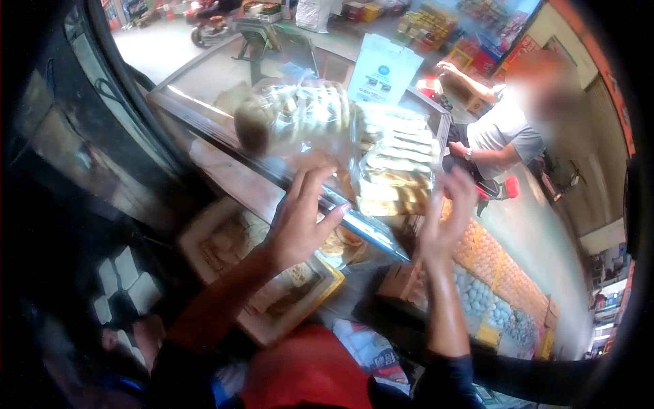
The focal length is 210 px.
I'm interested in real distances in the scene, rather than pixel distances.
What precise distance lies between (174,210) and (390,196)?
73.5 cm

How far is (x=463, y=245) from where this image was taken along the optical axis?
909 millimetres

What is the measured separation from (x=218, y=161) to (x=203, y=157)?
2.55 inches

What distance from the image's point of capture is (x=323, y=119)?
1.103ft

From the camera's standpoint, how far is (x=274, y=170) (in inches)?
14.13

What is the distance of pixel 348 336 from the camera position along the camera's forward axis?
1.05 meters

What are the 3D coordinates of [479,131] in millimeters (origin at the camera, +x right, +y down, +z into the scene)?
(872, -422, 854)

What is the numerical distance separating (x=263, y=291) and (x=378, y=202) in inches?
29.28

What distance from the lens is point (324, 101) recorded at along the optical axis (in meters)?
0.32

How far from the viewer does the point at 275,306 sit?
862mm

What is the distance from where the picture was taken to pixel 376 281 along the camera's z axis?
1.32 metres

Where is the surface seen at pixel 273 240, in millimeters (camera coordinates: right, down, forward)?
(-64, 43, 270)

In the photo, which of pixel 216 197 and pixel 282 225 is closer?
pixel 282 225

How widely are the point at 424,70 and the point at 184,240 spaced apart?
10.200 ft

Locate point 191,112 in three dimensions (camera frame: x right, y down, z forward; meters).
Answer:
(-0.303, -0.223, 0.382)

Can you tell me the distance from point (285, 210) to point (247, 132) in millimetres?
155

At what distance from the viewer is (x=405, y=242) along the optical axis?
35.9 cm

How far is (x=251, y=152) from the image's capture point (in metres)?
0.35

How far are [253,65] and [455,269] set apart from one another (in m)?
1.32
